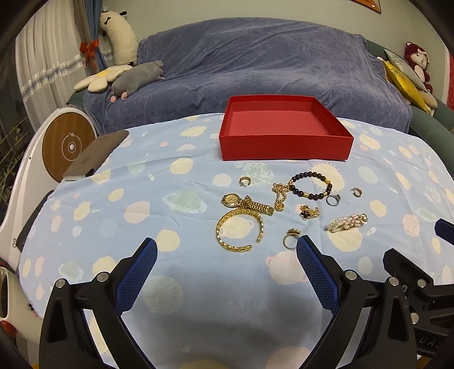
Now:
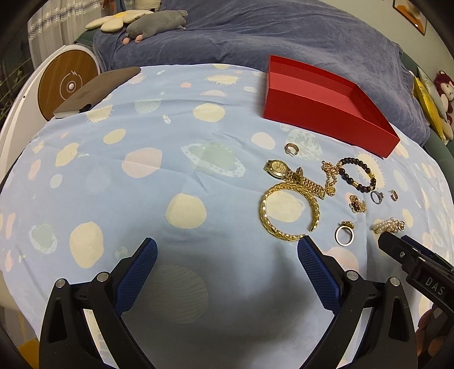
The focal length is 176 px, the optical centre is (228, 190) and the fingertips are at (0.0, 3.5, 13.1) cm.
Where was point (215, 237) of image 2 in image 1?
[187, 255]
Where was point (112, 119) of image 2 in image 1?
[112, 181]
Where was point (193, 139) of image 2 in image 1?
[170, 190]
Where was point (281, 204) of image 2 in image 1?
[234, 226]
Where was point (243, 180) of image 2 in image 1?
[205, 214]
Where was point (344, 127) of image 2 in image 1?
[296, 147]
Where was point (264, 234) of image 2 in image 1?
[220, 249]
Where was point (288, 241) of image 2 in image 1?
[238, 252]
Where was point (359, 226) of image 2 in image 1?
[309, 230]
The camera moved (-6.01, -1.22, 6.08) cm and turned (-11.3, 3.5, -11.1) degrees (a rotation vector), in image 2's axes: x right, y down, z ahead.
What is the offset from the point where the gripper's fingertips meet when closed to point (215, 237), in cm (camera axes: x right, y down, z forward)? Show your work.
Match in image 1: (187, 255)
Lens distortion: too large to triangulate
Estimated depth ≈ 13.7 cm
Right of the camera = (x - centre x) * depth / focal length = (215 - 228) * 13.7 / 176 = -1.0 cm
Down from the camera = (y - centre y) * depth / focal length = (237 - 190) * 13.7 / 176 = 3.7 cm
Offset = (right, down, depth) - fingertips = (-1.0, 3.7, 13.7) - (0.0, 3.5, 13.1) = (-1.0, 0.2, 0.6) cm
Between the fingers? maybe
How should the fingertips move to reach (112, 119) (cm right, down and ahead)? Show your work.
Match in image 1: (112, 181)
Lens distortion: too large to triangulate
Estimated depth ≈ 21.6 cm
Right of the camera ≈ -18.1 cm
Down from the camera ≈ -11.2 cm
Offset = (right, down, depth) - fingertips = (-18.1, -11.2, 21.6) - (0.0, 3.5, 13.1) = (-18.1, -14.7, 8.5) cm
Between the fingers? no
